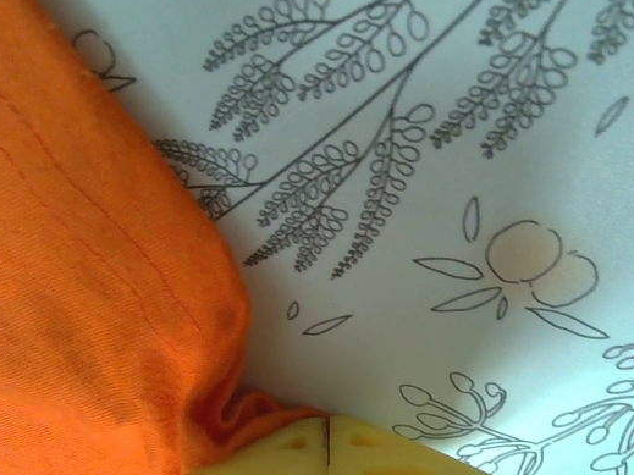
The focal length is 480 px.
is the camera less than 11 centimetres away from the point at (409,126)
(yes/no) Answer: yes
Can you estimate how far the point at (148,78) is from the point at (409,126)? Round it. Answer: 4 centimetres
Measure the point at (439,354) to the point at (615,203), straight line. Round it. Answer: 4 centimetres
